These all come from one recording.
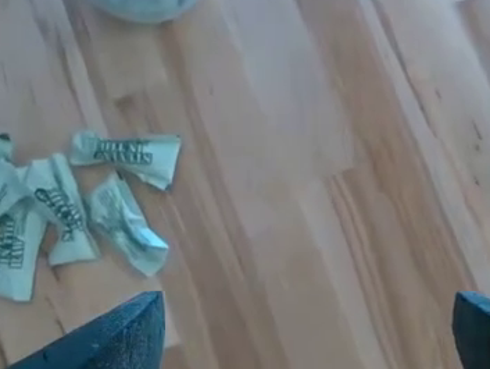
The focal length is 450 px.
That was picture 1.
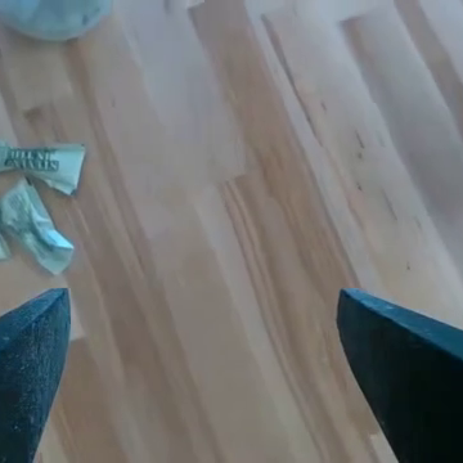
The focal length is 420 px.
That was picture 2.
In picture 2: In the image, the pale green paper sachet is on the left.
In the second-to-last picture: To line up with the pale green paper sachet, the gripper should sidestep left.
